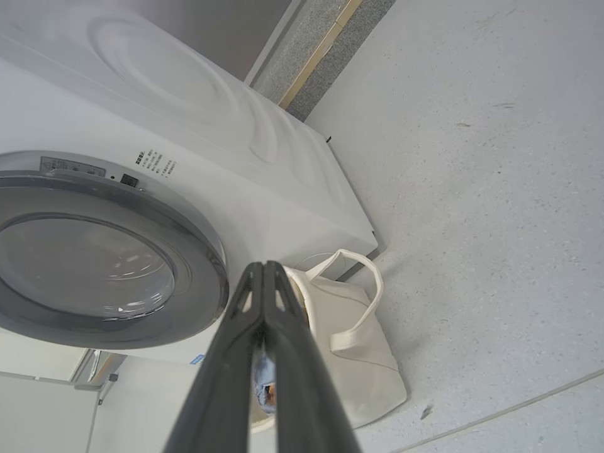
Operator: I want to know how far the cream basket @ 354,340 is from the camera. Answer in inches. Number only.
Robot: 15.7
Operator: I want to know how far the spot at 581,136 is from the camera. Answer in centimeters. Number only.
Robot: 44.2
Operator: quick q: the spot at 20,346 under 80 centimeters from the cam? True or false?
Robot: False.
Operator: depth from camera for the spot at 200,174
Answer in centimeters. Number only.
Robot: 41.0
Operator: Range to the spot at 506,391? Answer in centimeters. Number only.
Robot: 40.2
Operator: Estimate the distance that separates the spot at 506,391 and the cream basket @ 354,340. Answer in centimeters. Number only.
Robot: 19.4
